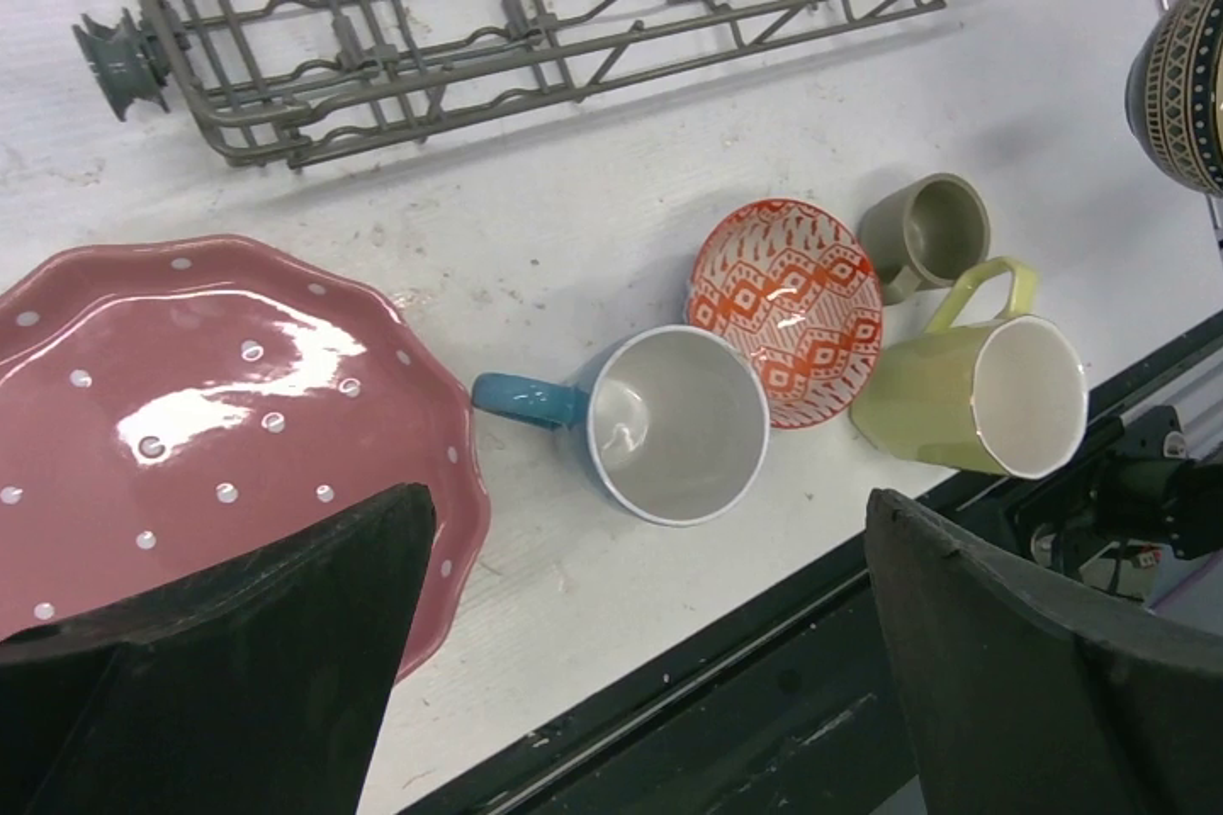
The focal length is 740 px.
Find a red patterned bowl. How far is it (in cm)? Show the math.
Location: (783, 296)
Endpoints: (724, 221), (860, 386)
Size in the image = √((860 − 724)² + (386 − 221)²) = 214 px
Actual size ≈ 11.6 cm
Depth = focal length × actual size ÷ size in the image = 740 × 11.6 ÷ 214 = 40.1 cm
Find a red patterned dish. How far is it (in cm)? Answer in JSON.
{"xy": [202, 391], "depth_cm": 27.5}
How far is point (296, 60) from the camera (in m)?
0.33
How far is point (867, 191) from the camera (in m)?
0.47
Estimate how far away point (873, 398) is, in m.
0.43
